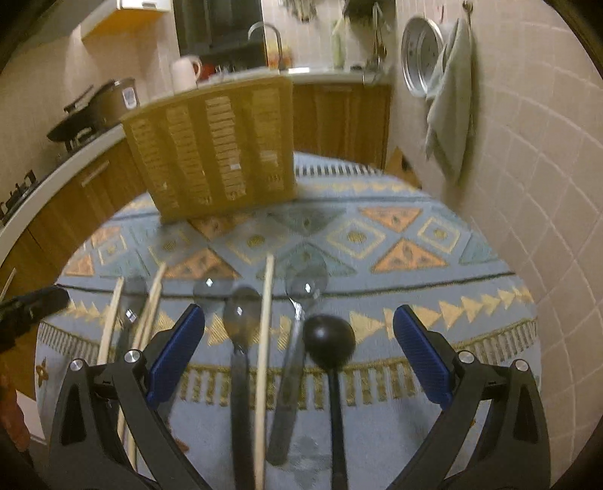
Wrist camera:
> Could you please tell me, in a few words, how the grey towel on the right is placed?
Hanging against the wall
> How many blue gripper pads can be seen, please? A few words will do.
Two blue pads
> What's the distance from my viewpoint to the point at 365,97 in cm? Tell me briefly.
Roughly 94.8 cm from the viewpoint.
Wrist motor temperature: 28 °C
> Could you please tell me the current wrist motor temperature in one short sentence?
The wrist motor temperature is 28 °C.
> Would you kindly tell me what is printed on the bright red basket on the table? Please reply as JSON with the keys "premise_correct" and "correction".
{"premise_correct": false, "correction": "The basket on the table is yellow, not red, and it has rows of slots rather than any clear print."}
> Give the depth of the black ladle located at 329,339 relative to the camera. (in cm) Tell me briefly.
Roughly 14.9 cm from the viewpoint.
